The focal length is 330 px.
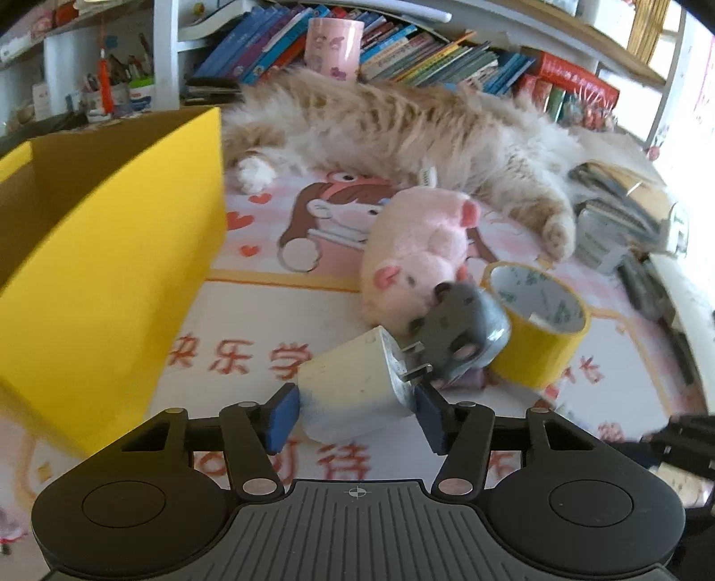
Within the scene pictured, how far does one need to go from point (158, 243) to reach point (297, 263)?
0.12 metres

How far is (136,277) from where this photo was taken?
0.459 feet

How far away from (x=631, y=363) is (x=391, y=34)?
0.59 m

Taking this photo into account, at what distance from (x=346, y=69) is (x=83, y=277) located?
49.1cm

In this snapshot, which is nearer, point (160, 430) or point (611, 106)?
point (160, 430)

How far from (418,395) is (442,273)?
0.285 feet

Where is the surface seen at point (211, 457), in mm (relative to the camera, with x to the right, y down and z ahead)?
(-76, 77, 148)

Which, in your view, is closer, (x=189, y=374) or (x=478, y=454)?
(x=478, y=454)

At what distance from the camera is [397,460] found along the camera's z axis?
0.16 metres

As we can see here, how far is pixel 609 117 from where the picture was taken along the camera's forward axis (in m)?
0.45

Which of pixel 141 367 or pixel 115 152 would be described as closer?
pixel 141 367

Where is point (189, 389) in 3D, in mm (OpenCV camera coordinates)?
(-99, 47, 173)

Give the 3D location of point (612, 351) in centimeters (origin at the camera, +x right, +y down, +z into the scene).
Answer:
(23.4, 4.0, 24.2)

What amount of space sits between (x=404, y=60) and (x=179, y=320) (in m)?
0.56

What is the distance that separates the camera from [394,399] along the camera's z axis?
0.13 m

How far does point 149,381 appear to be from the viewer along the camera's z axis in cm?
16.0

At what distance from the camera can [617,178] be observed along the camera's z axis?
34.5 centimetres

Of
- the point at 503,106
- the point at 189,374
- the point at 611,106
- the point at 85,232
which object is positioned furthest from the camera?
the point at 611,106

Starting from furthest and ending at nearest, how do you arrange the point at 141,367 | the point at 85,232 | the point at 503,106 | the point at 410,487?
the point at 503,106 > the point at 141,367 > the point at 85,232 > the point at 410,487

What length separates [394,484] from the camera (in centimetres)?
6.1

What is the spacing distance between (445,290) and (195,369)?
15.3 centimetres

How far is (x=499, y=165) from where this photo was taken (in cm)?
35.1

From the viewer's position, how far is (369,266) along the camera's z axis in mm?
208
